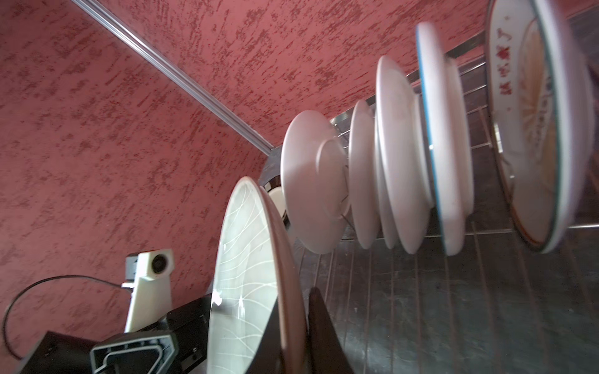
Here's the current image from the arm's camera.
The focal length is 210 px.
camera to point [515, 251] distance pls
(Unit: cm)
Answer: It's roughly 21.5 cm from the lens.
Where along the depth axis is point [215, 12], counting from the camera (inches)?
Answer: The depth is 19.6 in.
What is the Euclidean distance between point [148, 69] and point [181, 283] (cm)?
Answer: About 66.4 cm apart.
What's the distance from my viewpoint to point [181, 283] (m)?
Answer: Somewhere near 0.684 m.
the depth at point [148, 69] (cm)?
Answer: 69.0 cm from the camera.
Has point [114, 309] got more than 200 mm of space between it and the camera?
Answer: yes
